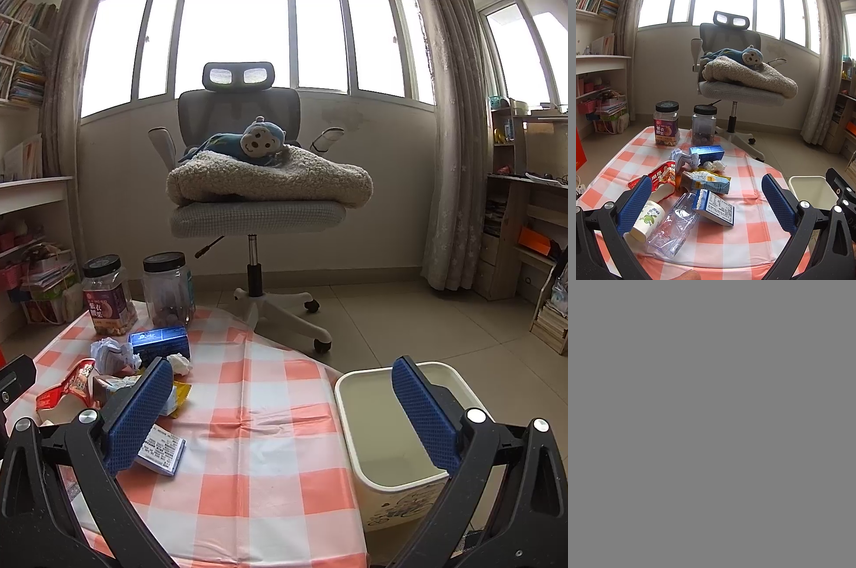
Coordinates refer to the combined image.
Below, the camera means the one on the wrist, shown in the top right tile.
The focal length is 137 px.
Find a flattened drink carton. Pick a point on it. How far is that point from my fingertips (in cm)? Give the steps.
Where the fingertips would meet: pixel (706, 174), depth: about 13.1 cm
Flattened drink carton: pixel (707, 182), depth: about 30.7 cm
Forward = object depth - fingertip depth = 30.7 - 13.1 = 17.6 cm
Right of the fingertips: about 0.2 cm
Down from the fingertips: about 6.8 cm
Distance = sqrt(forward^2 + right^2 + down^2) = sqrt(17.6^2 + 0.2^2 + 6.8^2) = 18.9 cm
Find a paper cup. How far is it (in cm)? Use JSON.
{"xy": [647, 220], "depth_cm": 19.4}
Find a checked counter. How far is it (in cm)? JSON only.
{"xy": [709, 242], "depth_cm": 22.2}
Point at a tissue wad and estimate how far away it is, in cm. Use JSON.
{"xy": [715, 165], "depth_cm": 42.1}
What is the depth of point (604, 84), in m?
1.040
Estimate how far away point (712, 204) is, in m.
0.266
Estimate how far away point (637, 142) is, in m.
0.544
